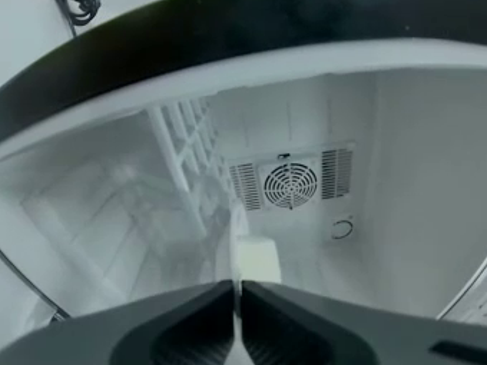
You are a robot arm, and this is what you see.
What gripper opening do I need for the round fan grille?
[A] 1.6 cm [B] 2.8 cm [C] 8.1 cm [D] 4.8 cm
[C] 8.1 cm
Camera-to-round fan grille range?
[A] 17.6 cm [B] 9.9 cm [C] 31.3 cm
[C] 31.3 cm
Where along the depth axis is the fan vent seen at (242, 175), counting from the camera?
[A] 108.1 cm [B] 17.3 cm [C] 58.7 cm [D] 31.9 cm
[D] 31.9 cm
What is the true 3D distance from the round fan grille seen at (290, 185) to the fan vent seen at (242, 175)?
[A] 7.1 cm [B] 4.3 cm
[A] 7.1 cm
